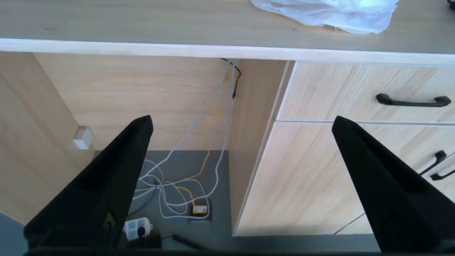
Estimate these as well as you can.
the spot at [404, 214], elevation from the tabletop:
10.0 centimeters
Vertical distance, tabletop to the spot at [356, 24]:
1.8 centimeters
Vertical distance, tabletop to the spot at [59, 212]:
10.0 centimeters
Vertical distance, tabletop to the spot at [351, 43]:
0.0 centimeters
